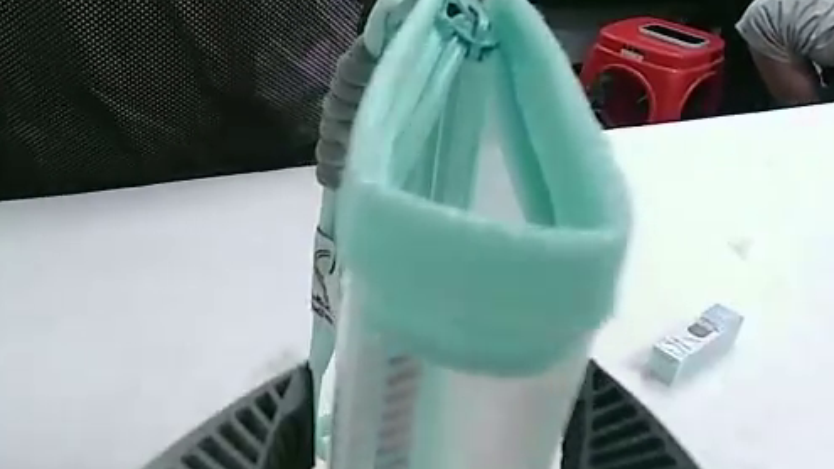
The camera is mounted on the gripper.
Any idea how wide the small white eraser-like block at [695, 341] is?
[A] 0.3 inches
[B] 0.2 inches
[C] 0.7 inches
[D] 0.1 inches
C
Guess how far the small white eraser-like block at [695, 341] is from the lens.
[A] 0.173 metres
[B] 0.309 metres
B
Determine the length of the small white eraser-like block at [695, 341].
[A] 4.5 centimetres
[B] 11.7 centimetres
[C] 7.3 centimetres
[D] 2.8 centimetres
A
